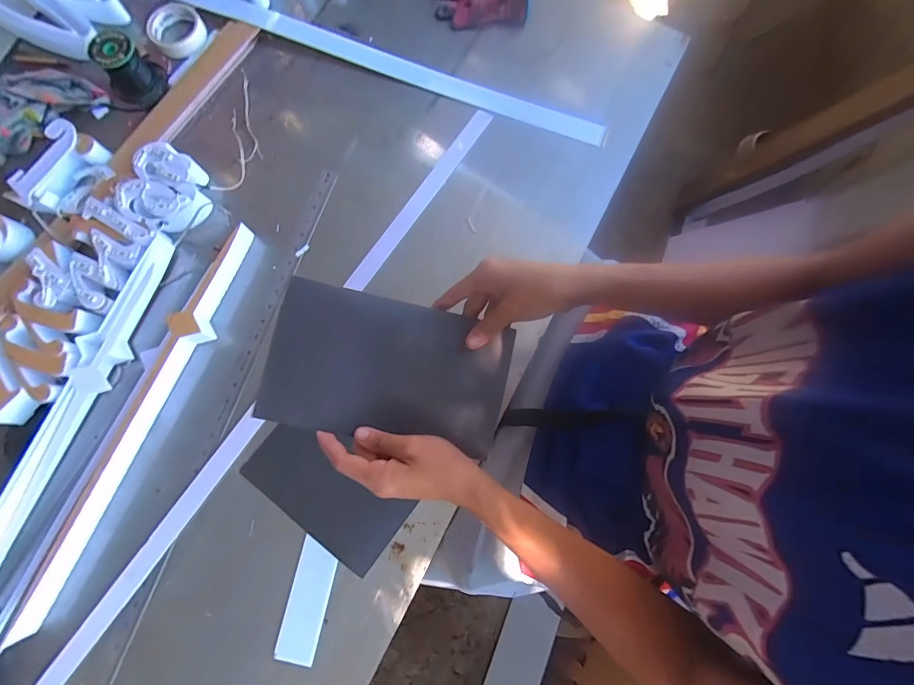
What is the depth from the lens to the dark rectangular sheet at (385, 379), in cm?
39.3
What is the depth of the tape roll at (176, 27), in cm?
71.2
